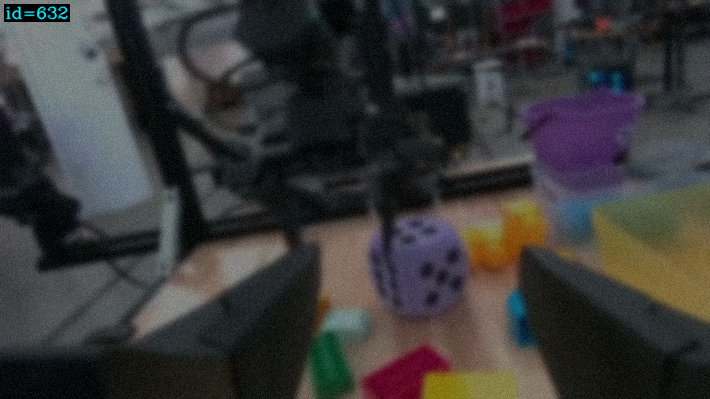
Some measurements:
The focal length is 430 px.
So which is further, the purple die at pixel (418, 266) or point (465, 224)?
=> point (465, 224)
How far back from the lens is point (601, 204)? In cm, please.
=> 43.2
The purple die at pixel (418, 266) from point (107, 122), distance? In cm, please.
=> 399.8
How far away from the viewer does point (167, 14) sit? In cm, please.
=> 423.5
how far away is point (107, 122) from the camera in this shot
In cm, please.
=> 372.6
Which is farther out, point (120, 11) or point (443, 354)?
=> point (120, 11)
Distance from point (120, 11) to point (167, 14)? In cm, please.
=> 416.9
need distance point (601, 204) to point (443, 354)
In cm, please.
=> 22.4
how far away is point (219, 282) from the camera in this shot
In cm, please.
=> 60.9
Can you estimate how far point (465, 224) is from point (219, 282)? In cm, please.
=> 35.2
